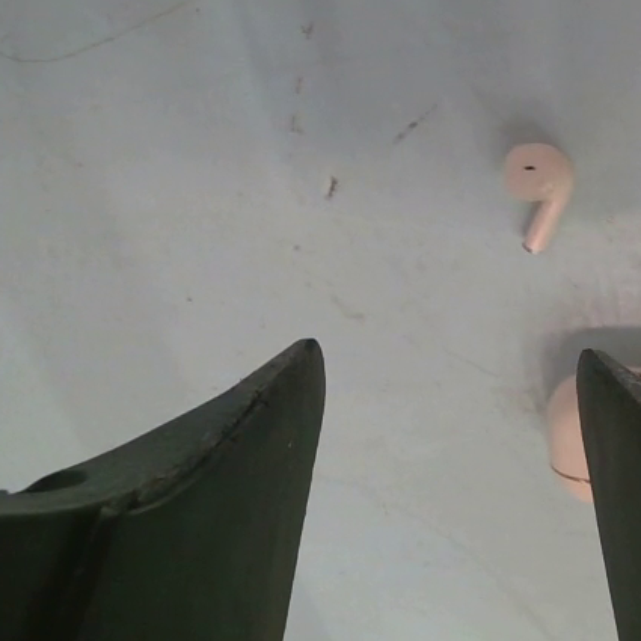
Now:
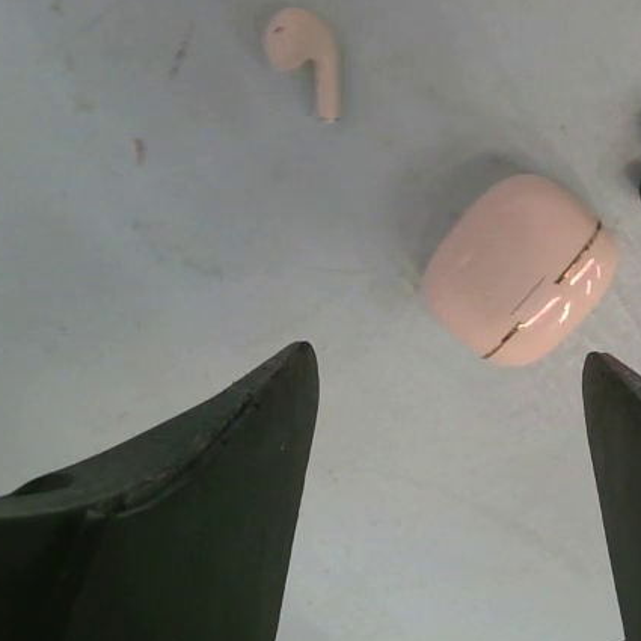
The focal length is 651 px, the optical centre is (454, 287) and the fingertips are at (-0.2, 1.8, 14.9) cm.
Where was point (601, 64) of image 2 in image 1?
out of view
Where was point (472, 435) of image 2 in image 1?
[524, 532]
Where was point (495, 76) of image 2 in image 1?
out of view
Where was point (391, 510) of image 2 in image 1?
[423, 554]
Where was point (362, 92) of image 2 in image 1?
[573, 235]
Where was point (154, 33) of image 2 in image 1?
[396, 97]
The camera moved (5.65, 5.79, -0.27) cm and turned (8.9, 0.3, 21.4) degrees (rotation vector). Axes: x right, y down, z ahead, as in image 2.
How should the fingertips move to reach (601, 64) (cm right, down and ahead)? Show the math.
Same point in image 1: out of view, so can't triangulate
Depth: about 17.7 cm
Right of the camera = (x - centre x) * depth / focal length = (601 - 454) * 17.7 / 651 = 4.0 cm
Down from the camera = (y - centre y) * depth / focal length = (64 - 287) * 17.7 / 651 = -6.1 cm
Offset = (right, down, depth) - fingertips = (4.0, -6.1, 17.7) - (-0.2, 1.8, 14.9) = (4.2, -7.9, 2.8) cm
Between the fingers? no
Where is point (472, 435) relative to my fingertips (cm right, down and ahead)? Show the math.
Same point in image 1: (524, 532)
Lens distortion: small
Corrected for the turn = (524, 532) rotated by (-8.9, -0.3, -21.4) degrees = (635, 607)
Shift in y = 607 - 435 = 172 px
Pixels from centre = 607 - 287 = 320 px
Depth = (focal length * move down - pixels from centre * move ahead) / shift = (651 * 5.79 - 320 * (-0.27)) / 172 = (3769.29 - (-86.4)) / 172 = 3855.69 / 172 = 22.4 cm
Right of the camera = (x - centre x) * depth / focal length = (472 - 454) * 22.4 / 651 = 0.6 cm
Down from the camera = (y - centre y) * depth / focal length = (435 - 287) * 22.4 / 651 = 5.1 cm
Offset = (right, down, depth) - fingertips = (0.6, 5.1, 22.4) - (-0.2, 1.8, 14.9) = (0.8, 3.3, 7.5) cm
Between the fingers? no
